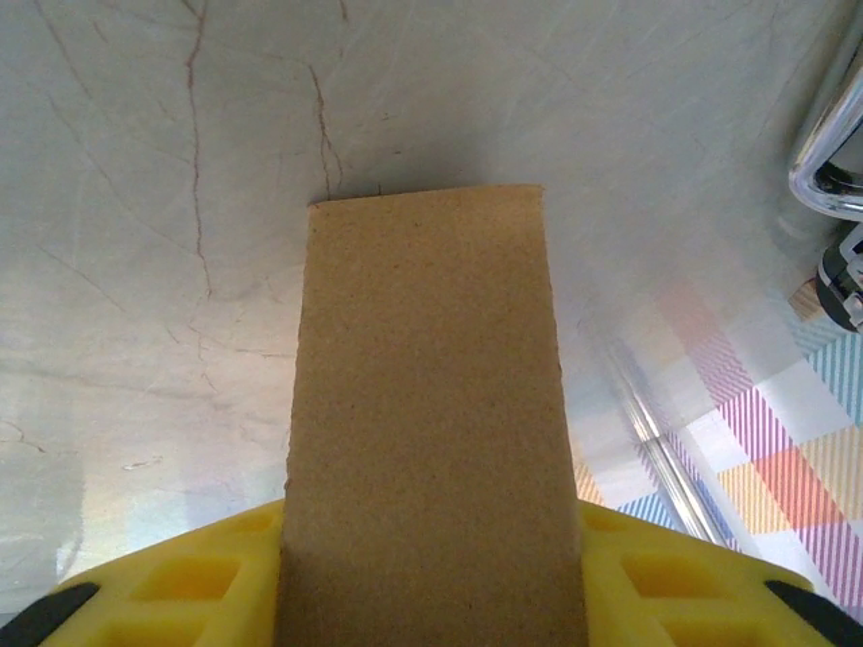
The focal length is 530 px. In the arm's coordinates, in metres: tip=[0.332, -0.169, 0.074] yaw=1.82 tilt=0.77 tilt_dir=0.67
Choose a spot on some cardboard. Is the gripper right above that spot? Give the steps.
Cardboard: at (425, 403)
Where the gripper would land: (328, 266)
Gap right in the picture ≈ 0.005 m
Gap up in the picture ≈ 0.027 m (measured parallel to the ground, though from here the point appears below the landing spot)
Picture right, in the arm's axes = (cos(yaw), sin(yaw)) = (cos(1.82), sin(1.82)) = (-0.247, 0.969)
Picture up, in the arm's axes = (-sin(yaw), cos(yaw)) = (-0.969, -0.247)
Move = gap right × picture right + gap up × picture up = 0.005 × (-0.247, 0.969) + 0.027 × (-0.969, -0.247) = (-0.027, -0.002) m
Goal = tip + move = (0.332, -0.169) + (-0.027, -0.002) = (0.305, -0.171) m
Length of the move = √((-0.027)² + (-0.002)²) = 0.027 m
Lined up (within 0.02 m)? 0.027 ≥ 0.02, so no
